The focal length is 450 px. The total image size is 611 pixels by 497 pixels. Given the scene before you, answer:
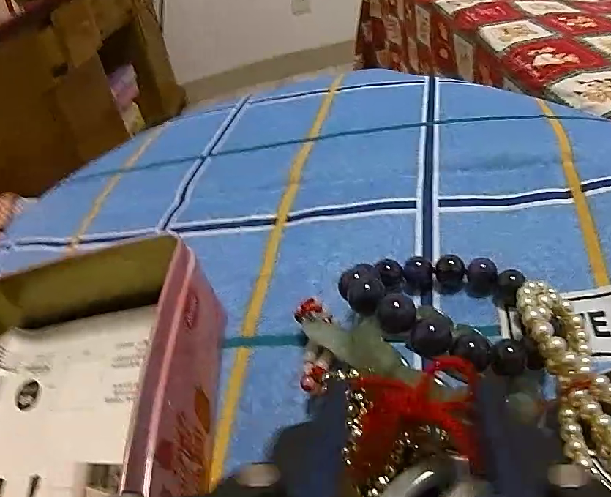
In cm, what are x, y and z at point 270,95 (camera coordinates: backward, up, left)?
(-37.5, 13.1, 3.4)

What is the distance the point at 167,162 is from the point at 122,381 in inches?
7.32

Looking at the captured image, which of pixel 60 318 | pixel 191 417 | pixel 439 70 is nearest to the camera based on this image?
pixel 191 417

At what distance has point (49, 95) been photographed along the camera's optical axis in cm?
95.5

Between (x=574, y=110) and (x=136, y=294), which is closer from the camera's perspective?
(x=136, y=294)

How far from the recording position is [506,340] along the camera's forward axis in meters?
0.14

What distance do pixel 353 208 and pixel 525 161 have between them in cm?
10.0

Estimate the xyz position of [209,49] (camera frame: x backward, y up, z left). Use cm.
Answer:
(-203.9, 96.5, 51.0)

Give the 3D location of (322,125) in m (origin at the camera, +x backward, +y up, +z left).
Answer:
(-0.308, 0.086, -0.010)

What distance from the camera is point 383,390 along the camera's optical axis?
132mm

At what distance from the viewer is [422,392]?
0.12m

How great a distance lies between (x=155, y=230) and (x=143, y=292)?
0.226 ft

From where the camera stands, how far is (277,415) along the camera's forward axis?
165 millimetres

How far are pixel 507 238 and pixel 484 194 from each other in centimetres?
3.4

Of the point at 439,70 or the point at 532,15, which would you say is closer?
the point at 532,15

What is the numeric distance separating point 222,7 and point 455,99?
1.98 m

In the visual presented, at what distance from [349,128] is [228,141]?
0.302 feet

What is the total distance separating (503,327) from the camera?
165mm

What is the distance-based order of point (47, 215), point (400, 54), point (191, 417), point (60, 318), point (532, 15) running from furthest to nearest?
point (400, 54) > point (532, 15) > point (47, 215) > point (60, 318) > point (191, 417)

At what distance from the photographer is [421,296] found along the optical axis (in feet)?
0.62

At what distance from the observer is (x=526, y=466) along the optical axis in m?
0.07

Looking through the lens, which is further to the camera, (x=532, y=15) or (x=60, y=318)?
(x=532, y=15)

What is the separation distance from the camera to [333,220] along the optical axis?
0.23 m
